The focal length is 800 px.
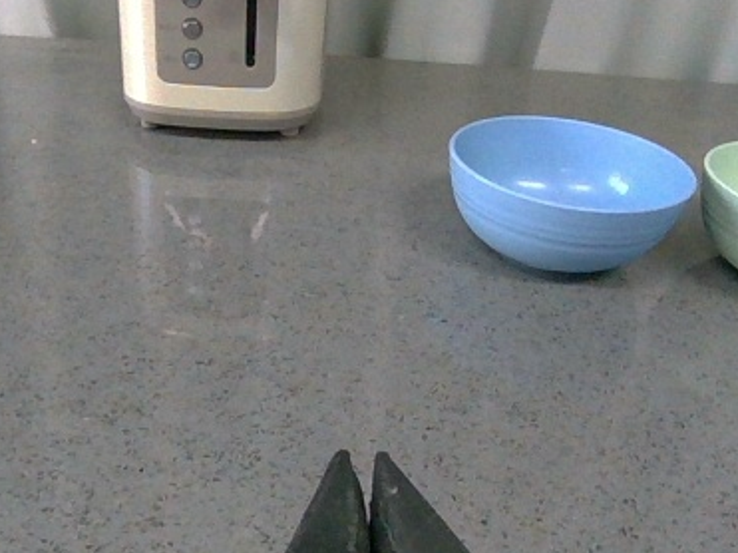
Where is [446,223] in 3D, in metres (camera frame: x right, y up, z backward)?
(0.047, 0.032, -0.503)

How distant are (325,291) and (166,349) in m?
0.095

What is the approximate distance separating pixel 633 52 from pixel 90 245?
627 millimetres

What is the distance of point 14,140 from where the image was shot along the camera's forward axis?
0.568 metres

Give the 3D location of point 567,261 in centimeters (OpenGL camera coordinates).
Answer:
(10.2, 0.7, -42.6)

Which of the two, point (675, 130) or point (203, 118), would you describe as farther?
point (675, 130)

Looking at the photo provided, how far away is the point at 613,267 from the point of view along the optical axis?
1.434 ft

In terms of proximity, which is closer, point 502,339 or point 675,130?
point 502,339

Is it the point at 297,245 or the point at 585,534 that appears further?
the point at 297,245

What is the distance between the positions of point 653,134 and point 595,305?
31.7 cm

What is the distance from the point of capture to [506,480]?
1.008 ft

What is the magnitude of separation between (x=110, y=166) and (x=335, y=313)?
0.769ft

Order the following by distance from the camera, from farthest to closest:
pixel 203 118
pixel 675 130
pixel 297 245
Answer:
pixel 675 130 → pixel 203 118 → pixel 297 245

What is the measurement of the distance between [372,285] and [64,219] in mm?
193

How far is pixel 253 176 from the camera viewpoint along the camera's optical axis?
0.542 m

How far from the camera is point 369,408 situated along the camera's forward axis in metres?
0.335

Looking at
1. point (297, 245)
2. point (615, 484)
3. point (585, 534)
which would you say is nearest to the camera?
point (585, 534)

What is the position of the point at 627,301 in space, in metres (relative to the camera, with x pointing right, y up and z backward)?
(0.136, -0.014, -0.438)

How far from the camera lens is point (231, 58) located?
0.547 m

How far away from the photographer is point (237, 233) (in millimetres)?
466

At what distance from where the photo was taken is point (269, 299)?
1.332ft

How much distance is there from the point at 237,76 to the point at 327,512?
1.662ft

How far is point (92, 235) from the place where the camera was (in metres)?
0.450
